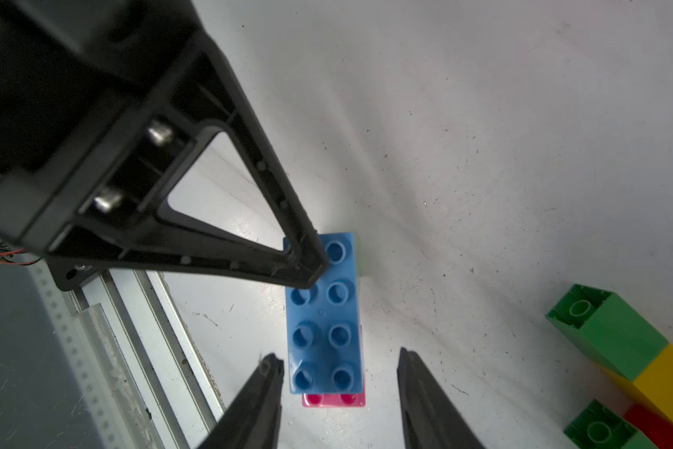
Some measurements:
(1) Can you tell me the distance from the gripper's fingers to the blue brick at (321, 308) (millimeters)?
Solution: about 26 millimeters
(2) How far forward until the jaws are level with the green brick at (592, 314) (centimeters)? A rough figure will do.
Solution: about 6 centimeters
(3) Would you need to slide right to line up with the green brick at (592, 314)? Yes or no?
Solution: yes
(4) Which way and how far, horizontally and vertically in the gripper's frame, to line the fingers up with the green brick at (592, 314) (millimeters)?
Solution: right: 153 millimeters and down: 35 millimeters
